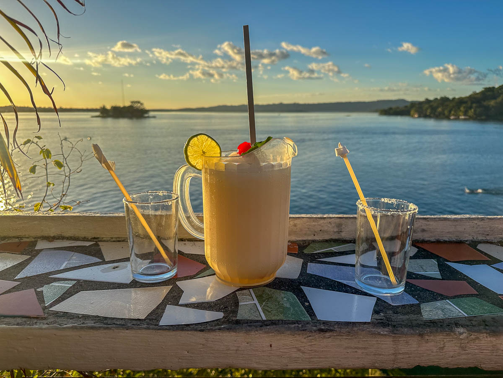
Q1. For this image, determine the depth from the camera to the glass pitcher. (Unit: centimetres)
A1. 58.5 cm

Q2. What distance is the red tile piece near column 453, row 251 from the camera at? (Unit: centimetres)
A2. 75.9 cm

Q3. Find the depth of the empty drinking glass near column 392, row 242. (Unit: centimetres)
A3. 61.3 cm

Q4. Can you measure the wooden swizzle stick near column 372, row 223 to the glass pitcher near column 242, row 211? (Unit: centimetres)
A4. 18.2 cm

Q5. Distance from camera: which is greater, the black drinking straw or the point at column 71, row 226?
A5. The point at column 71, row 226

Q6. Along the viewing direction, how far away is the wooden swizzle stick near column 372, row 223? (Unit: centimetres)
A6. 61.7 cm

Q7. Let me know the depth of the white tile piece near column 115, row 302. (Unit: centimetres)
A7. 59.4 cm

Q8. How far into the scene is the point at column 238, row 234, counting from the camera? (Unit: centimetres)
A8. 59.3 cm

